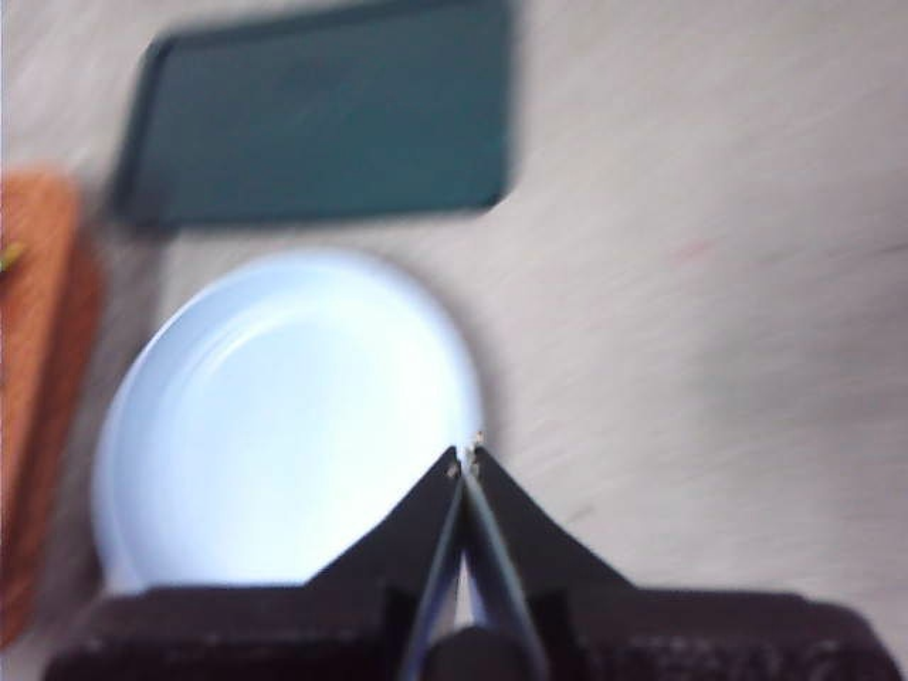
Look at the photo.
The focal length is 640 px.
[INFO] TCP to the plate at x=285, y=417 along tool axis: 20.4 cm
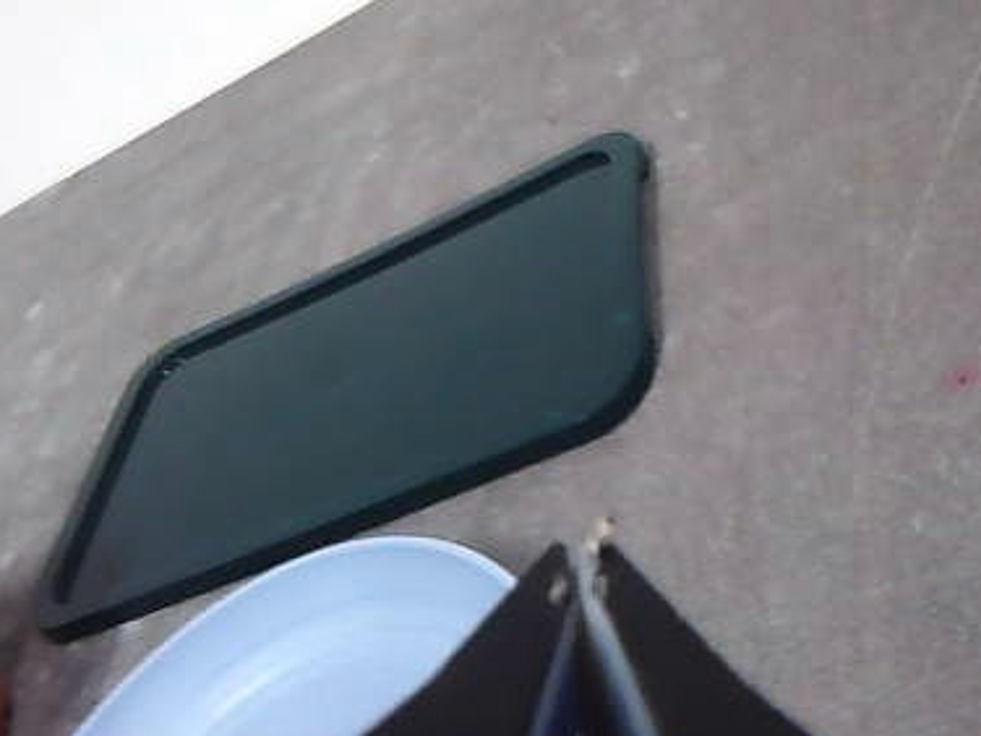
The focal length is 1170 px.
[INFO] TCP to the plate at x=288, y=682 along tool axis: 19.2 cm
